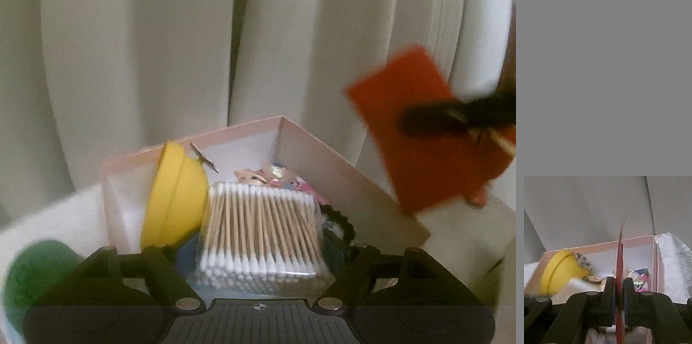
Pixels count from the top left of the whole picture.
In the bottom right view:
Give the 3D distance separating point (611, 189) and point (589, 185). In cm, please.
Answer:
Approx. 4.1 cm.
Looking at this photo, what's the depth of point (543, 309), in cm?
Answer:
Approx. 8.4 cm.
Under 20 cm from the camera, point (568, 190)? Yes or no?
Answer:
No.
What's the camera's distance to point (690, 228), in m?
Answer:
Approx. 0.384 m.
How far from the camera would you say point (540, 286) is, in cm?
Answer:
Approx. 33.1 cm.
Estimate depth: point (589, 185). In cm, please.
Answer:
Approx. 38.6 cm.
